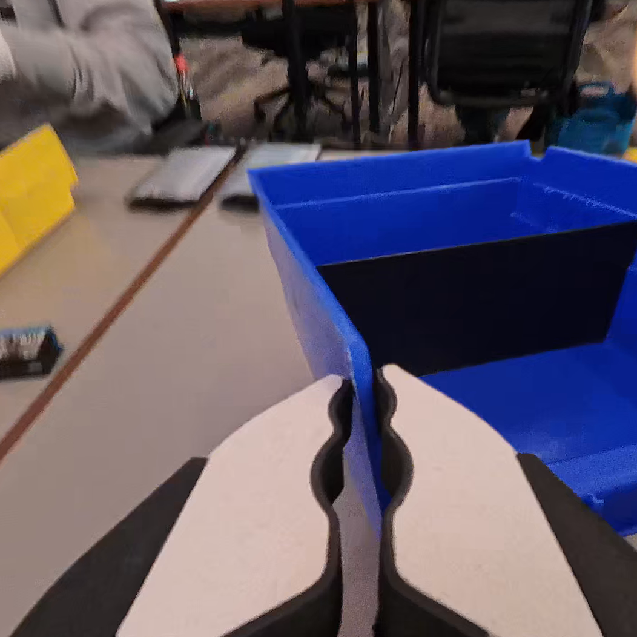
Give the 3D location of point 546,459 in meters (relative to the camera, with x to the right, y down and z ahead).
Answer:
(0.106, 0.067, 0.208)

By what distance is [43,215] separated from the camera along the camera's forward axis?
699 millimetres

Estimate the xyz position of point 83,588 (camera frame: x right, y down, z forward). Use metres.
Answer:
(-0.033, 0.039, 0.066)

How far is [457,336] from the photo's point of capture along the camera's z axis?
27.6cm

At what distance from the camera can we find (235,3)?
2.29 m

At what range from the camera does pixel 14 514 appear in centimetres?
33.0

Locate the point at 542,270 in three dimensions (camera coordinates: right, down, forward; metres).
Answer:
(0.125, -0.023, 0.267)

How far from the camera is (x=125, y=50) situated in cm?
95.5

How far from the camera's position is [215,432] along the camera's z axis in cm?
37.1

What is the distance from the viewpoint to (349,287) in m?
0.25

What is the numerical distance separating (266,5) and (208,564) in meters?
2.52

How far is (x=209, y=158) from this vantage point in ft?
2.77

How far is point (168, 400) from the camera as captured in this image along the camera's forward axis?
40.5 centimetres
